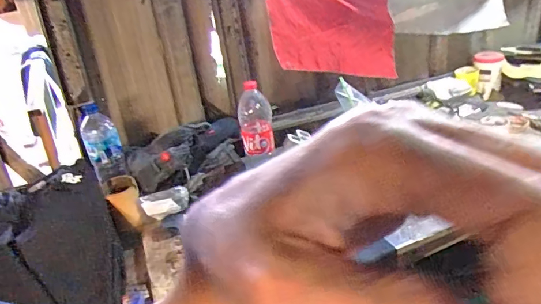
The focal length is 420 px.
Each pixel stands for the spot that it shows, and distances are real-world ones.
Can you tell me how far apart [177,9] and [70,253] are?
2.617ft

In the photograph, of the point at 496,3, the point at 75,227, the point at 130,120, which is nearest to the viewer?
the point at 75,227

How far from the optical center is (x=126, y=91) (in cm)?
143.6

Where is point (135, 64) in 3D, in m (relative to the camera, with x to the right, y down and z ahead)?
(-0.447, -0.290, 1.404)

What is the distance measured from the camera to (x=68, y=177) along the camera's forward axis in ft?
3.533

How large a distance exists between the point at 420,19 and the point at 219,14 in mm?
770

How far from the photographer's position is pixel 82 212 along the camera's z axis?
1069 millimetres

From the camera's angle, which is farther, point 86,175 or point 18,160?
point 18,160

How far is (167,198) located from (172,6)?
627 millimetres

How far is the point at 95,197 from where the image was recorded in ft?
3.503

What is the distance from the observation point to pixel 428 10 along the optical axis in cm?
155.2

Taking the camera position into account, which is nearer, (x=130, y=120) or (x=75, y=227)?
(x=75, y=227)

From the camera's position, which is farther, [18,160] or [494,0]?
[494,0]

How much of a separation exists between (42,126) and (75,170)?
1.343 ft

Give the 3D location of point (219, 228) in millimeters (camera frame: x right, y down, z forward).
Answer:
(-17, 26, 143)

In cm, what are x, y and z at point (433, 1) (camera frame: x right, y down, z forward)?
(58.4, -54.1, 151.7)

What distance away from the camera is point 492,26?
171.5cm

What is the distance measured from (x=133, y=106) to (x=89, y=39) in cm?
25.4

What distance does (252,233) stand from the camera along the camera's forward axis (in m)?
0.128

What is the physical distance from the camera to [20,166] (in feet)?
4.343

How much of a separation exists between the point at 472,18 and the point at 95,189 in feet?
4.879

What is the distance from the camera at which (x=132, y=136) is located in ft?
4.825

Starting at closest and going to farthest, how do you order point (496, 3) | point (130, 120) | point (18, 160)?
point (18, 160) → point (130, 120) → point (496, 3)
